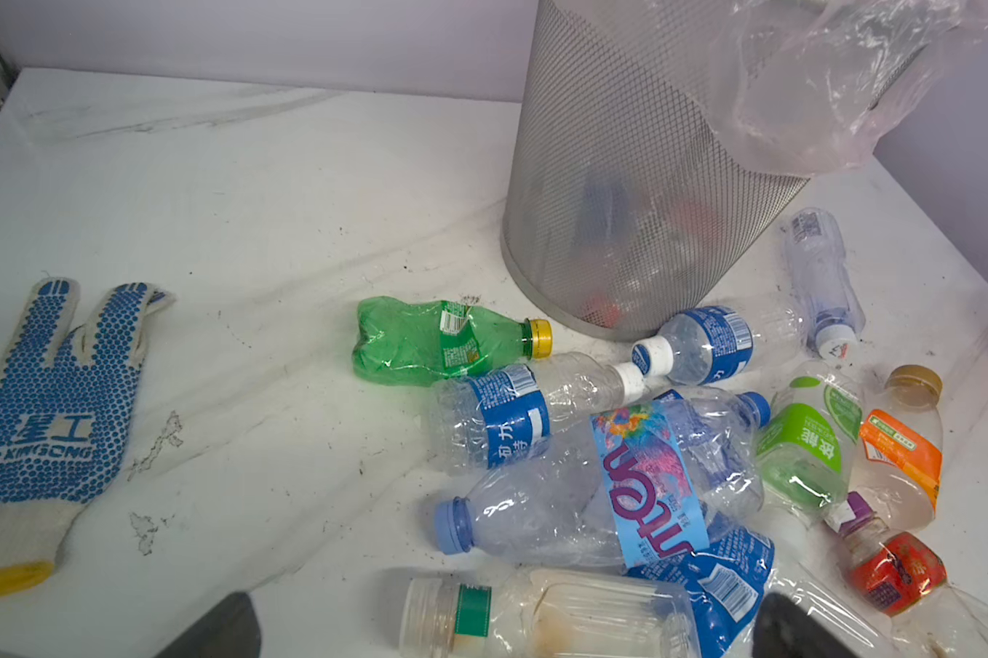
[request] For a viewer looking at a mirror reflection of this photo, which item sits on the left-hand side, the blue-dotted work glove or the green bottle at pixel <424, 342>?
[reply] the green bottle
[request] Told to pick the object farther left in the photo, which should the robot choose: the green bottle at pixel <424, 342> or the blue-dotted work glove?
[reply] the blue-dotted work glove
[request] Cutting away the image from the bottom up, is the blue-dotted work glove gone before the green bottle at pixel <424, 342>?
[reply] yes
